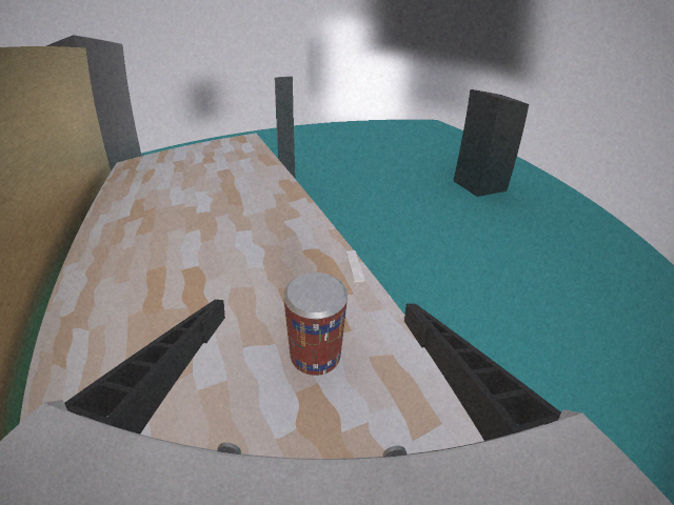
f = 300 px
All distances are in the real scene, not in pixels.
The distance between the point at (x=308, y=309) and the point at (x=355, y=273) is 232 millimetres.
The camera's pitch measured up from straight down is 52°.
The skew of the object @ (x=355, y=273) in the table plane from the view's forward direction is 11°.
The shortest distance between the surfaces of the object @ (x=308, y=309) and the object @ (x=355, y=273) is 122 millimetres.
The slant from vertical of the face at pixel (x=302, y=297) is 90°.
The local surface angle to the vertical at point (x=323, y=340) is 0°.
